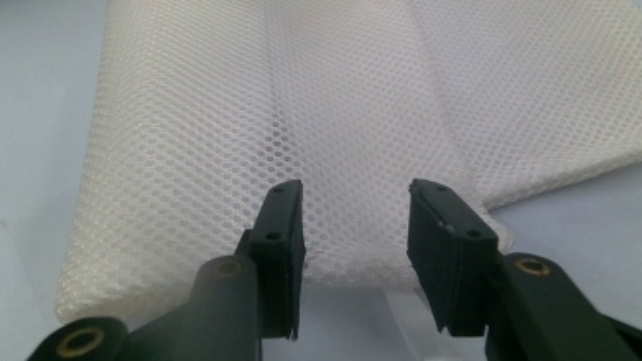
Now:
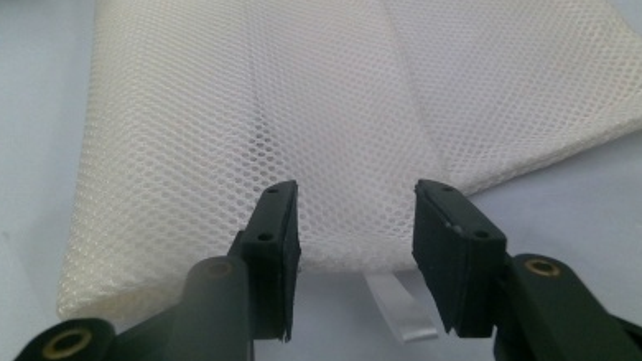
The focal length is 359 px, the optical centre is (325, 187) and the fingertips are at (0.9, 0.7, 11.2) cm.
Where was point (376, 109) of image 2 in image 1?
[398, 110]
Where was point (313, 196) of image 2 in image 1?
[332, 202]
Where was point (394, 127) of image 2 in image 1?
[417, 130]
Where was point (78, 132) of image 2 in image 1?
[85, 119]
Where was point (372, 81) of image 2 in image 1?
[395, 81]
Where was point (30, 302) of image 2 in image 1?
[25, 297]
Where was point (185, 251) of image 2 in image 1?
[196, 256]
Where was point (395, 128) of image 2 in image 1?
[418, 132]
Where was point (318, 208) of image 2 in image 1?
[337, 215]
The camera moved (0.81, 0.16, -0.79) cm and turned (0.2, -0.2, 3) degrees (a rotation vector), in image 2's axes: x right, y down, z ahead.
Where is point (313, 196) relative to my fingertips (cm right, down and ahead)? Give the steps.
Match in image 1: (332, 202)
Lens distortion: small
With the camera's turn undone = (332, 202) rotated by (-0.2, 0.2, -3) degrees = (334, 203)
Disparity in x = 334 - 313 = 21 px
Pixels from centre = 334 - 325 = 9 px
Depth = (focal length · move right - pixels from centre · move ahead) / disparity = (359 · 0.81 - 9 · (-0.79)) / 21 = (290.79 - (-7.11)) / 21 = 297.9 / 21 = 14.2 cm
Right of the camera = (x - centre x) · depth / focal length = (313 - 325) · 14.2 / 359 = -0.5 cm
Down from the camera = (y - centre y) · depth / focal length = (196 - 187) · 14.2 / 359 = 0.4 cm
Offset = (right, down, depth) - fingertips = (-0.5, 0.4, 14.2) - (0.9, 0.7, 11.2) = (-1.4, -0.3, 3.0) cm
Would closing now pinch that exact spot? no
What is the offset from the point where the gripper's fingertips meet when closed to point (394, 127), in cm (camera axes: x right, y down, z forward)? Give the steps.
Match in image 1: (417, 130)
Lens distortion: small
With the camera's turn undone = (417, 130) rotated by (-0.2, 0.2, -3) degrees = (415, 126)
Disparity in x = 415 - 394 = 21 px
Pixels from centre = 415 - 325 = 90 px
Depth = (focal length · move right - pixels from centre · move ahead) / disparity = (359 · 0.81 - 90 · (-0.79)) / 21 = (290.79 - (-71.1)) / 21 = 361.89 / 21 = 17.2 cm
Right of the camera = (x - centre x) · depth / focal length = (394 - 325) · 17.2 / 359 = 3.3 cm
Down from the camera = (y - centre y) · depth / focal length = (127 - 187) · 17.2 / 359 = -2.9 cm
Offset = (right, down, depth) - fingertips = (3.3, -2.9, 17.2) - (0.9, 0.7, 11.2) = (2.4, -3.6, 6.0) cm
Would closing now pinch that exact spot? no
